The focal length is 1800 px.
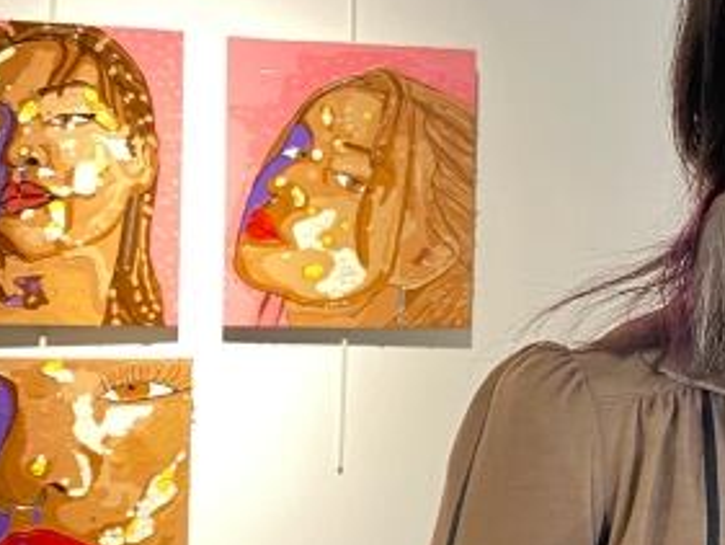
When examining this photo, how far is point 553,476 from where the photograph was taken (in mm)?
1186

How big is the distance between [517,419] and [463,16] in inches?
64.7

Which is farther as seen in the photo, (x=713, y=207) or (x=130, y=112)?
(x=130, y=112)

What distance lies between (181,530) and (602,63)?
96 cm

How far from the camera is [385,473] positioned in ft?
9.00

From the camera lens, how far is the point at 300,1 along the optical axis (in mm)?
2715

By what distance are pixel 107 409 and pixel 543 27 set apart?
0.88 metres

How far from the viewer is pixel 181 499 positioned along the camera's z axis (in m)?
2.65

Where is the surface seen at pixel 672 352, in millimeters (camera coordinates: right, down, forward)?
(222, 58, 1281)

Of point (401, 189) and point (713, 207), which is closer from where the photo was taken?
point (713, 207)

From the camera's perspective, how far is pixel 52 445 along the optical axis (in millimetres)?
2609

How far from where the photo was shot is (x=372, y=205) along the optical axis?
2712 mm

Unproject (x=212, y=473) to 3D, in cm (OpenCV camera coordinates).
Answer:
(-22, 30, 269)

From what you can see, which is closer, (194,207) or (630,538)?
(630,538)

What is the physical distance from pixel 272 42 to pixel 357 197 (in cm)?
26

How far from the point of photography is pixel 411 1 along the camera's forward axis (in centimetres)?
276

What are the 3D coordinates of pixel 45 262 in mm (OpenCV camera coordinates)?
(-442, -14, 2614)

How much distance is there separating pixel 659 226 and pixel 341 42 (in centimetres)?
59

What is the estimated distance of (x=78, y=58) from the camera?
8.60 ft

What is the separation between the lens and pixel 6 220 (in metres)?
2.60

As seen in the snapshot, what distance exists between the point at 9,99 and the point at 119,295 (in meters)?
0.31
